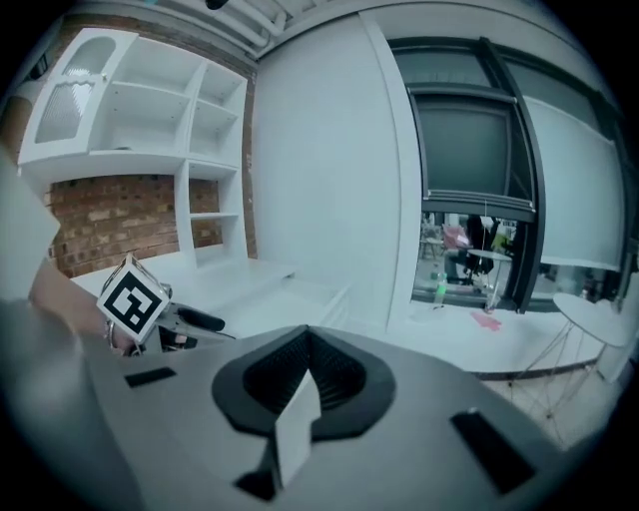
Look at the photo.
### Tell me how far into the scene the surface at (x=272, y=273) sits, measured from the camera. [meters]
0.572 m

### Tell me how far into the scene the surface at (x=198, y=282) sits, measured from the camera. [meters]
0.465 m

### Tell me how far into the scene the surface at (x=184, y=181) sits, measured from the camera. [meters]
0.481 m

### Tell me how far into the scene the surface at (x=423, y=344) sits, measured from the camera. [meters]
0.674 m

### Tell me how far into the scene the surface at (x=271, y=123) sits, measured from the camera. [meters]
0.884 m

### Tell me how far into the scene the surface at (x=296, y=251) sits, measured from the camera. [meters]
0.991 m

